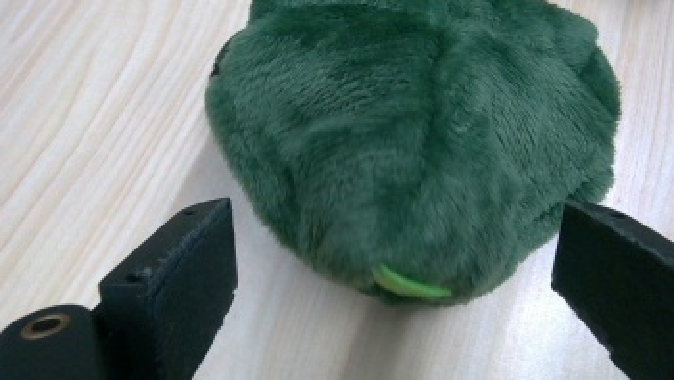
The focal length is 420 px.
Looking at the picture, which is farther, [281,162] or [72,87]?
[72,87]

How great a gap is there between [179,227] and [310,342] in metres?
0.11

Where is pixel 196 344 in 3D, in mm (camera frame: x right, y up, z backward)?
(-27, -30, -80)

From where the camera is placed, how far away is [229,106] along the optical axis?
142 millimetres

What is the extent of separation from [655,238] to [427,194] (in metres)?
0.05

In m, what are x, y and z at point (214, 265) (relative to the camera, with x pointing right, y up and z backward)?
(-0.025, -0.016, -0.088)

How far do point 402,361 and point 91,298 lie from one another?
0.451 feet

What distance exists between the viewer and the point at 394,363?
0.548 ft

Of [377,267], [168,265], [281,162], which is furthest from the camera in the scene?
[281,162]

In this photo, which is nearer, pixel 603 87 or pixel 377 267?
pixel 377 267

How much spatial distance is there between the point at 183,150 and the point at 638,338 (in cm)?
19.5

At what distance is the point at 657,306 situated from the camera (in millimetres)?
68

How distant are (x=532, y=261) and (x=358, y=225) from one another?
0.11 metres

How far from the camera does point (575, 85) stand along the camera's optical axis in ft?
0.47

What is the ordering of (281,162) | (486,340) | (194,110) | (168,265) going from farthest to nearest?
(194,110) > (486,340) > (281,162) > (168,265)

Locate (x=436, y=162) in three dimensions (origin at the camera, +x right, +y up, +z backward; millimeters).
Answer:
(28, 8, -114)

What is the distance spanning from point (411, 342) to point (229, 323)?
0.253 ft

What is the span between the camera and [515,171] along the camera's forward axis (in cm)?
13.3

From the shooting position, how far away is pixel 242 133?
0.14m

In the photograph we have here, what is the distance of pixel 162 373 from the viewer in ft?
0.23

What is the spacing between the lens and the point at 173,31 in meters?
0.24

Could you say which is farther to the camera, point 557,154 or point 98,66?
point 98,66

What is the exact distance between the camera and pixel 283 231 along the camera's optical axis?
0.14 m
